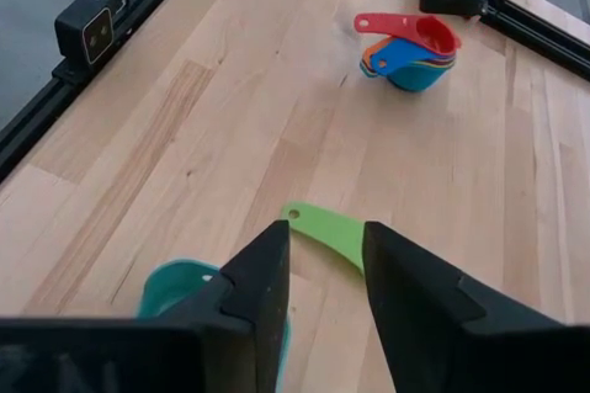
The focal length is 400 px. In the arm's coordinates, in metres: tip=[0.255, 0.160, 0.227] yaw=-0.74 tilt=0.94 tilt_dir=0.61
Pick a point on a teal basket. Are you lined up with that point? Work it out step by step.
Teal basket: pixel (180, 276)
Spot straight below the gripper: (205, 349)
Gap right in the image ≈ -0.029 m
Gap up in the image ≈ 0.042 m
Image right, in the arm's axes = (cos(yaw), sin(yaw)) = (cos(-0.74), sin(-0.74)) = (0.738, -0.674)
Image up, in the arm's axes = (-sin(yaw), cos(yaw)) = (0.674, 0.738)
Move = gap right · image right + gap up · image up = -0.029 · (0.738, -0.674) + 0.042 · (0.674, 0.738) = (0.007, 0.051) m
New position = tip + move = (0.255, 0.160) + (0.007, 0.051) = (0.262, 0.211) m
Length of the move = √(0.007² + 0.051²) = 0.051 m
Lined up (within 0.02 m)? 0.051 ≥ 0.02, so no
